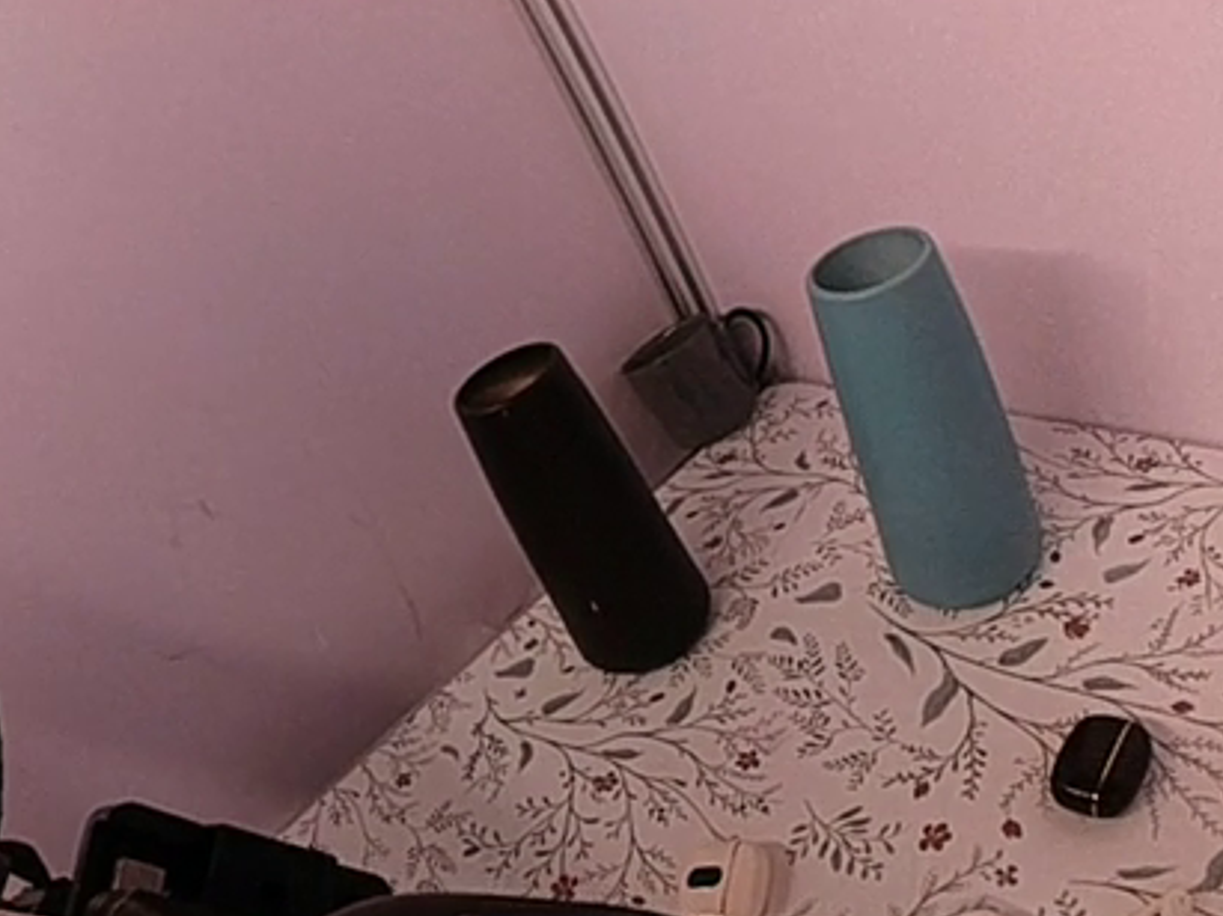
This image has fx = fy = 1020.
If you cut out the teal vase and the black cylinder at column 614, row 569 and pasted them in a row reversing their left-to-right order, which would be leftmost, the teal vase or the black cylinder at column 614, row 569?
Options: the teal vase | the black cylinder
=> the teal vase
In normalised coordinates running from -1 at the left edge to +1 at the right edge, is the teal vase's horizontal coordinate negative or positive?
Options: positive | negative
=> positive
Which side of the photo is the small black case at column 1099, row 777 not on, right or left?
Options: left | right
=> left
Would someone be mistaken to describe the small black case at column 1099, row 777 as smaller than the teal vase?
Options: no | yes
=> no
